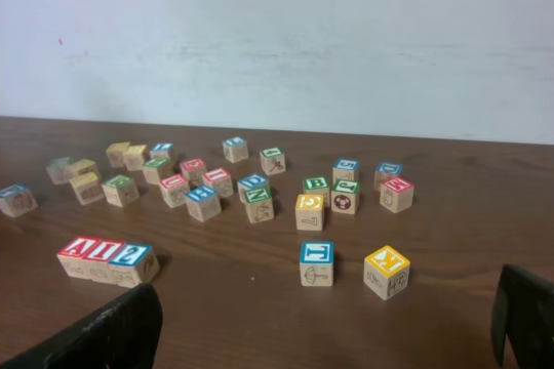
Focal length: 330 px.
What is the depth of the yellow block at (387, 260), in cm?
30.7
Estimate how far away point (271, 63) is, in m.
0.591
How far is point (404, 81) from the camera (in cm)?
55.3
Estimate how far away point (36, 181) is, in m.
0.510
